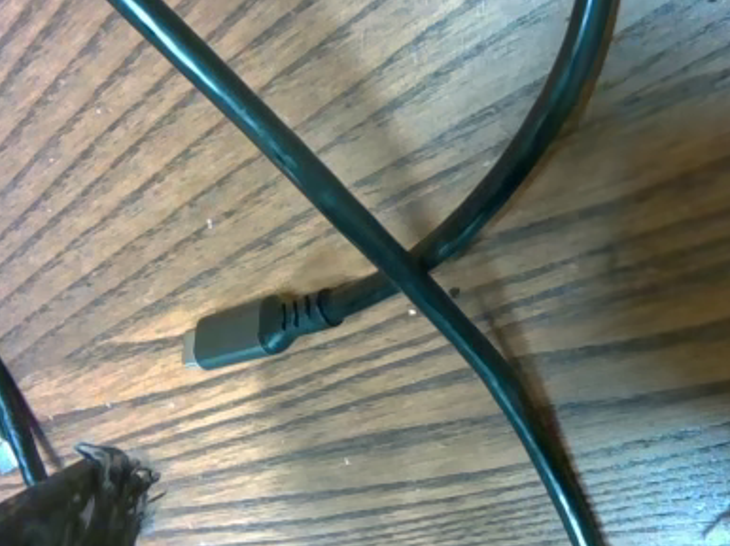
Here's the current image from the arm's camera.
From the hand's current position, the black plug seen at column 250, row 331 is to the left.
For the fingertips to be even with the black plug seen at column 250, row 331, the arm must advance 2.7cm.
